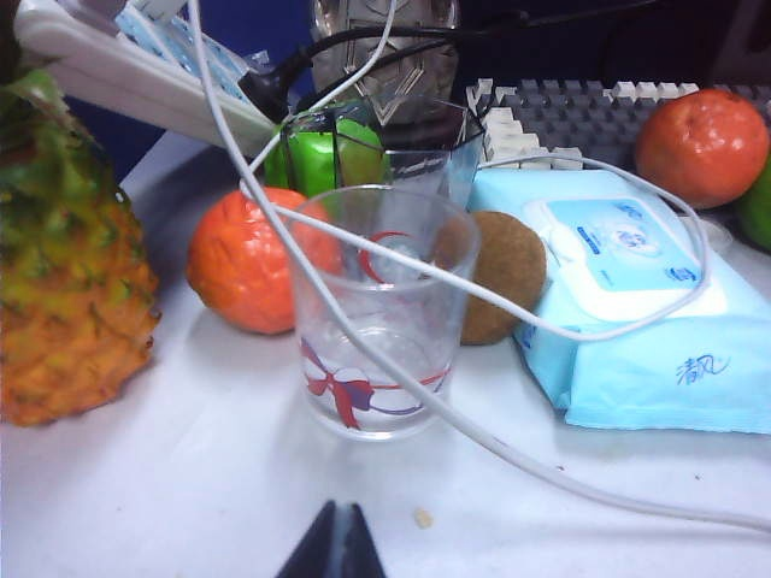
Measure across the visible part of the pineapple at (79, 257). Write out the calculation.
True size ≈ 12.3 cm
Edges: (79, 124), (79, 411)
Size in the image = 411 - 124 = 287 px
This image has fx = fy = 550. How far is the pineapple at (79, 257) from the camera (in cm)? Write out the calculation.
Depth = focal length * true size / size in the image = 550 * 12.3 / 287 = 23.6 cm
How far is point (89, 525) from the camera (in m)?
0.217
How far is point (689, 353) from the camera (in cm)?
24.7
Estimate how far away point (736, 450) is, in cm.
25.4
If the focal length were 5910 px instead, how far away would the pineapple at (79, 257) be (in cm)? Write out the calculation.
Depth = focal length * true size / size in the image = 5910 * 12.3 / 287 = 253.3 cm
